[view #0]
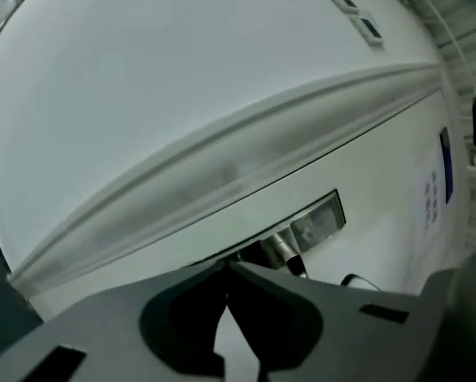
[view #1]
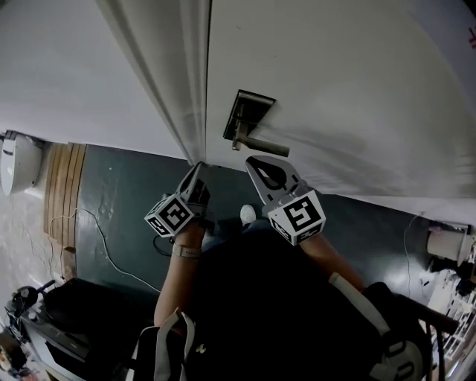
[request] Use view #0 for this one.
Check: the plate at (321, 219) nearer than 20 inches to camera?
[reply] Yes.
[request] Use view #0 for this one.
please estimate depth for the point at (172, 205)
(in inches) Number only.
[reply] 7.6
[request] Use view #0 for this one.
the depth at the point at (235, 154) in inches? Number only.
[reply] 7.3
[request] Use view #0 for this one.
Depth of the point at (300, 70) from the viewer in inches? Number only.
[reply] 7.6
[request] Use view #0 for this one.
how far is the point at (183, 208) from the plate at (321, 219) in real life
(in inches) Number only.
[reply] 8.4
